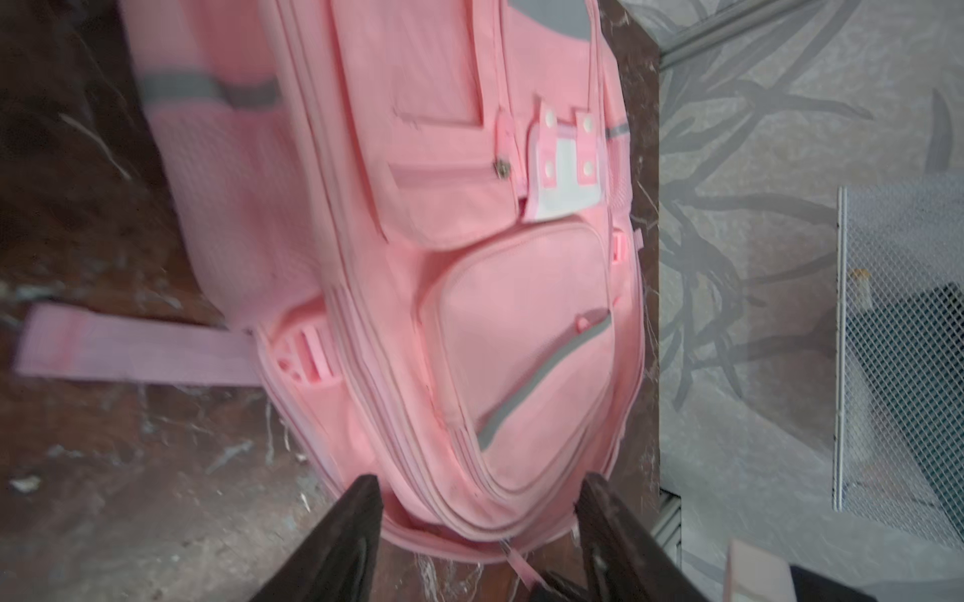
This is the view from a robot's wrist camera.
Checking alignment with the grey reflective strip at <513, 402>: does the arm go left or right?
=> Looks like right.
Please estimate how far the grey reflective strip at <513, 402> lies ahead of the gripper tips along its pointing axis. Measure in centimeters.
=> The grey reflective strip at <513, 402> is 10.3cm ahead.
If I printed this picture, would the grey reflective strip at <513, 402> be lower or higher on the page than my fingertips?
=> In the picture, the grey reflective strip at <513, 402> appears higher than the fingertips.
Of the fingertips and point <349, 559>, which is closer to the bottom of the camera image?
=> Point <349, 559> is closer to the bottom edge than the fingertips.
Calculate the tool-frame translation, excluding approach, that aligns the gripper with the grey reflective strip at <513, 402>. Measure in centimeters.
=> Move 2.2cm to the right and 6.5cm down.
